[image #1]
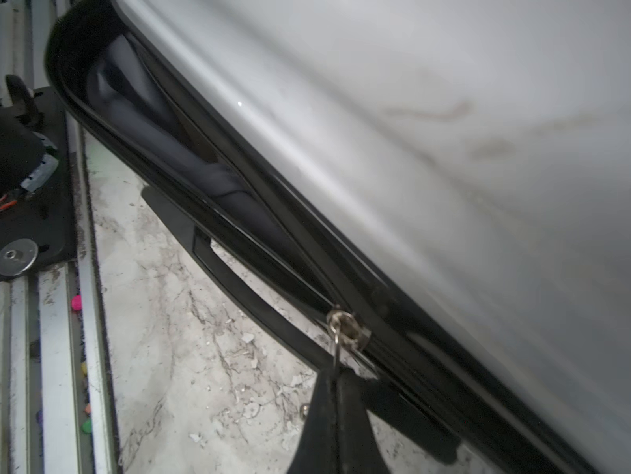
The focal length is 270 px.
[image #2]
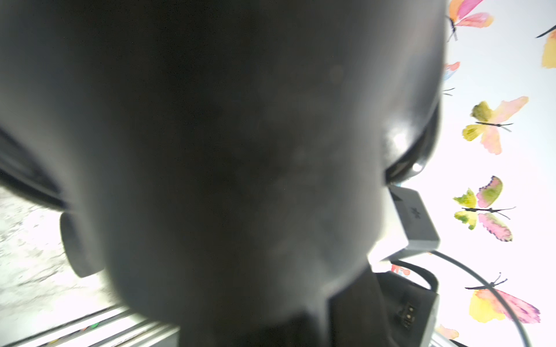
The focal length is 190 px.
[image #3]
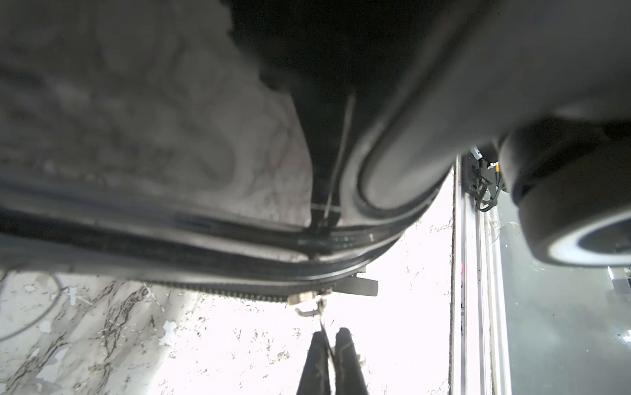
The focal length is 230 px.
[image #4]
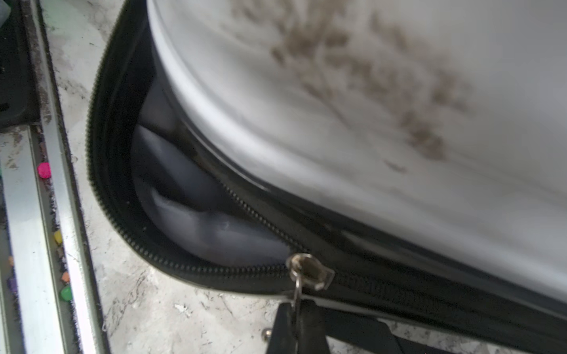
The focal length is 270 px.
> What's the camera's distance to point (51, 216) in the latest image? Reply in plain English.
Point (51, 216) in the latest image sits 19.5 centimeters from the camera.
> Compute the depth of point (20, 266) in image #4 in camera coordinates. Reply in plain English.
The depth of point (20, 266) in image #4 is 18.4 centimeters.
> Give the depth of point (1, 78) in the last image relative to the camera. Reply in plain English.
Point (1, 78) in the last image sits 20.2 centimeters from the camera.
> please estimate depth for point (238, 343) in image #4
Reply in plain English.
Measured from the camera, point (238, 343) in image #4 is 19.2 centimeters away.
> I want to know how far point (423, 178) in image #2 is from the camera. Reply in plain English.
From the lens, point (423, 178) in image #2 is about 57.4 centimeters away.
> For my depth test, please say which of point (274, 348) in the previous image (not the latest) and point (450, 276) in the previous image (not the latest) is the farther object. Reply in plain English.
As for point (274, 348) in the previous image (not the latest) and point (450, 276) in the previous image (not the latest), the farther away is point (450, 276) in the previous image (not the latest).
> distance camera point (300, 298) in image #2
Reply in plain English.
The camera sees point (300, 298) in image #2 at a depth of 5.5 centimeters.
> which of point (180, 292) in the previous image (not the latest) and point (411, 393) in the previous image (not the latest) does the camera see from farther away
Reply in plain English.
From the camera's viewpoint, the farther of point (180, 292) in the previous image (not the latest) and point (411, 393) in the previous image (not the latest) is point (411, 393) in the previous image (not the latest).
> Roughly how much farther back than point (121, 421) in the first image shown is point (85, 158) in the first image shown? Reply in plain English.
Behind point (121, 421) in the first image shown, at a greater camera distance, sits point (85, 158) in the first image shown, by 8.6 centimeters.
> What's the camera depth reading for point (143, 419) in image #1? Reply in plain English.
The distance between the lens and point (143, 419) in image #1 is 19.3 centimeters.
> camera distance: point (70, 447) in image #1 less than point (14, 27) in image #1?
Yep.
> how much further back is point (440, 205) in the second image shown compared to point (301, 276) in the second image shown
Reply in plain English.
The camera's distance to point (440, 205) in the second image shown is greater than its distance to point (301, 276) in the second image shown by 49.8 centimeters.
